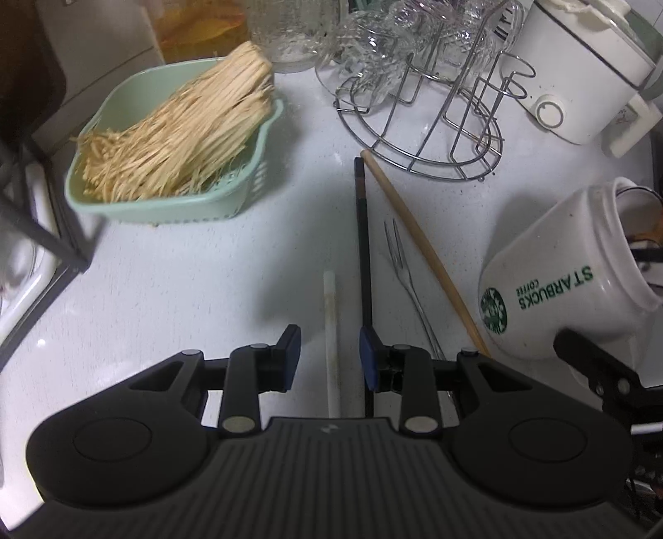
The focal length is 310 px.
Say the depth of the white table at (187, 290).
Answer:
around 19 cm
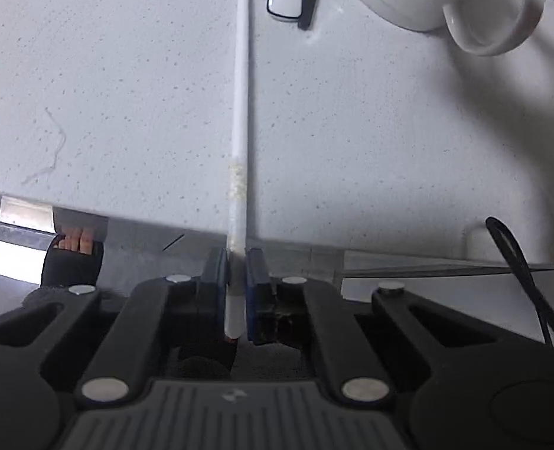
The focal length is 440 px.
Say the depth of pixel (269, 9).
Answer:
around 20 cm
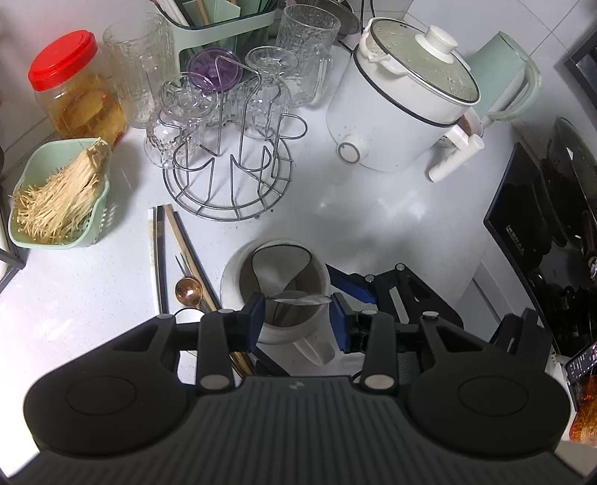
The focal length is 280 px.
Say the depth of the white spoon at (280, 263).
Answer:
around 20 cm
